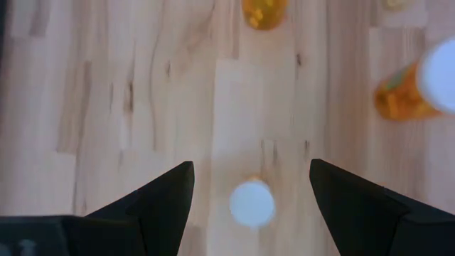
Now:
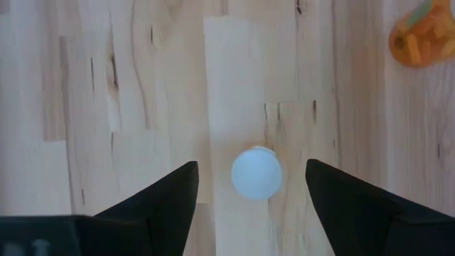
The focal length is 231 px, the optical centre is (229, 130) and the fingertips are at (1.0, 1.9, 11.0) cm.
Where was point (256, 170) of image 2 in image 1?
[252, 201]
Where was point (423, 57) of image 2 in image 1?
[400, 113]
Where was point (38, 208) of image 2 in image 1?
[38, 213]
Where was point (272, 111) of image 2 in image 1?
[269, 147]
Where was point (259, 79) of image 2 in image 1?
[259, 117]
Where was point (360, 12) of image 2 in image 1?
[351, 69]
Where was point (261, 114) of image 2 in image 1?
[258, 148]
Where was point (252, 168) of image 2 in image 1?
[248, 197]
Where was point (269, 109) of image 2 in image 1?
[266, 144]
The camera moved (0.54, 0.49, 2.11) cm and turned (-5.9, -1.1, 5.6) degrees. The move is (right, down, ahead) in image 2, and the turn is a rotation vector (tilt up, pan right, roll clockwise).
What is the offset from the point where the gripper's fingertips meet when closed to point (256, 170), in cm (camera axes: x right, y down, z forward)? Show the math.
Match in image 1: (252, 201)
Lens distortion: small
Without the rotation = (252, 201) rotated by (5.9, 1.1, -5.6) degrees = (261, 173)
Shift in x = 261 - 256 = 5 px, too small to triangulate
Depth by eye ≈ 12.3 cm
Right of the camera = (x - centre x) · depth / focal length = (256 - 229) · 12.3 / 231 = 1.4 cm
Down from the camera = (y - centre y) · depth / focal length = (170 - 130) · 12.3 / 231 = 2.1 cm
Offset = (right, down, depth) - fingertips = (1.4, 2.1, 12.3) - (1.0, 1.9, 11.0) = (0.4, 0.2, 1.3) cm
If I closed now, would that point be between the fingertips? maybe
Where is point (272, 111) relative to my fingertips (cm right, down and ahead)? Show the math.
Match in image 1: (269, 147)
Lens distortion: small
Without the rotation = (269, 147) rotated by (5.9, 1.1, -5.6) degrees = (274, 119)
Shift in y = 119 - 111 = 8 px, too small to triangulate
Depth by eye ≈ 18.0 cm
Right of the camera = (x - centre x) · depth / focal length = (272 - 229) · 18.0 / 231 = 3.4 cm
Down from the camera = (y - centre y) · depth / focal length = (111 - 130) · 18.0 / 231 = -1.5 cm
Offset = (right, down, depth) - fingertips = (3.4, -1.5, 18.0) - (1.0, 1.9, 11.0) = (2.4, -3.4, 7.0) cm
If I closed now, would that point be between the fingertips? no
